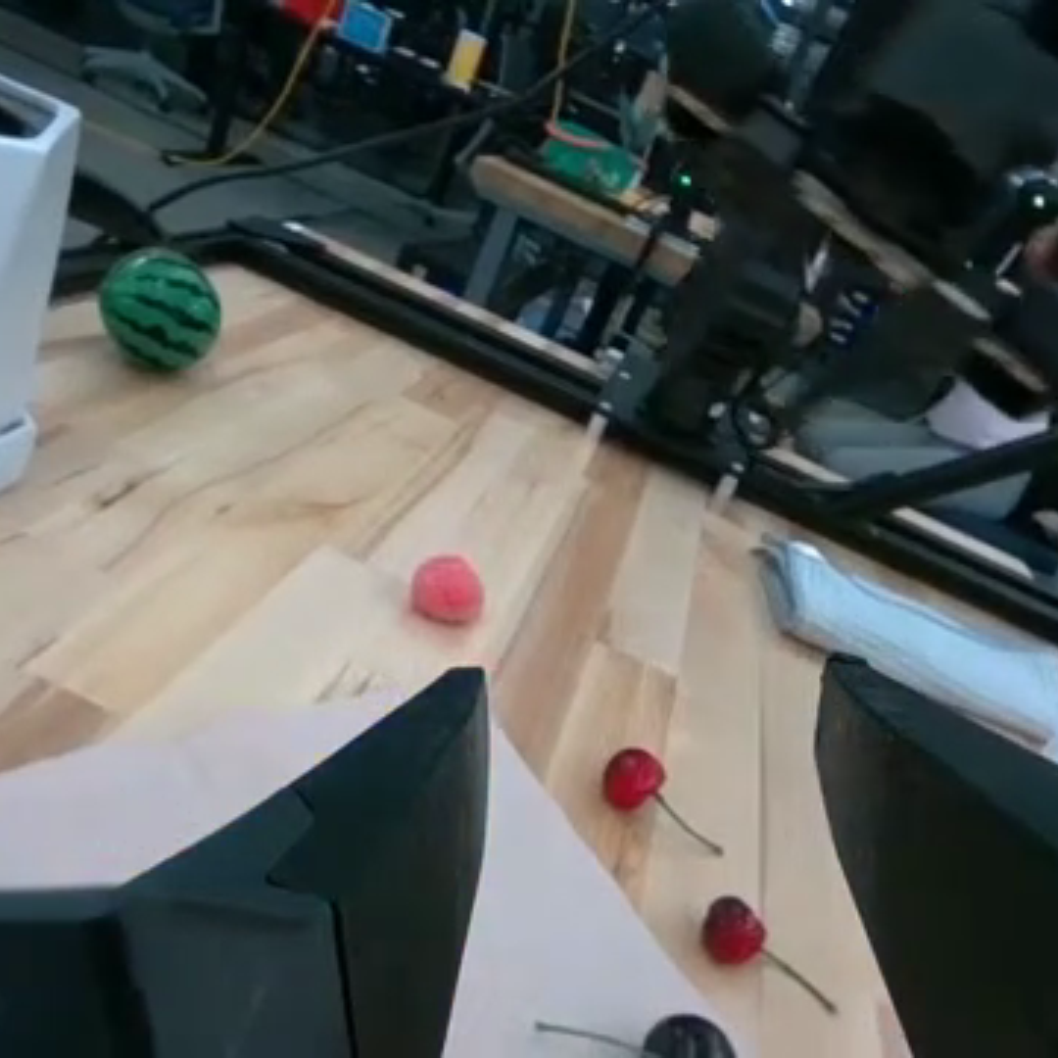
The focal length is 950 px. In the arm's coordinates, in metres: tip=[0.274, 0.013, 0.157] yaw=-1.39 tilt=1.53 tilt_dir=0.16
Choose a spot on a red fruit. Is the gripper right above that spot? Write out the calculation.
Red fruit: at (448, 589)
Going straight down, the gripper lands: below the image
Error right in the image: about -0.005 m
Error up in the image: about 0.284 m
Image right, in the arm's axes = (cos(yaw), sin(yaw)) = (cos(-1.39), sin(-1.39)) = (0.180, -0.984)
Image up, in the arm's axes = (-sin(yaw), cos(yaw)) = (0.984, 0.180)
Move = error right * image right + error up * image up = -0.005 * (0.180, -0.984) + 0.284 * (0.984, 0.180) = (0.279, 0.056) m
New position = tip + move = (0.274, 0.013) + (0.279, 0.056) = (0.553, 0.069) m
Length of the move = sqrt(0.279^2 + 0.056^2) = 0.285 m
Lined up (within 0.02 m)? 0.285 >= 0.02, so no
